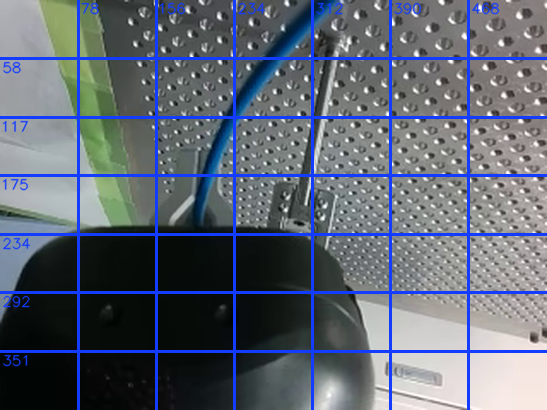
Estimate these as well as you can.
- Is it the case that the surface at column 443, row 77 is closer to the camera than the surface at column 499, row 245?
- yes
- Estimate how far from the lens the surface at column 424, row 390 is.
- 44.1 inches from the camera.
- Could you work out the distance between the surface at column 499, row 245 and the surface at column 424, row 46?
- They're about 10.5 inches apart.
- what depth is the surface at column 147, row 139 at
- Looks like 18.2 inches.
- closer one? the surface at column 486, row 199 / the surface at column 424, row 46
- The surface at column 424, row 46 is nearer.
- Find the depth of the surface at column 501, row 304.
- I'd estimate 25.1 inches.
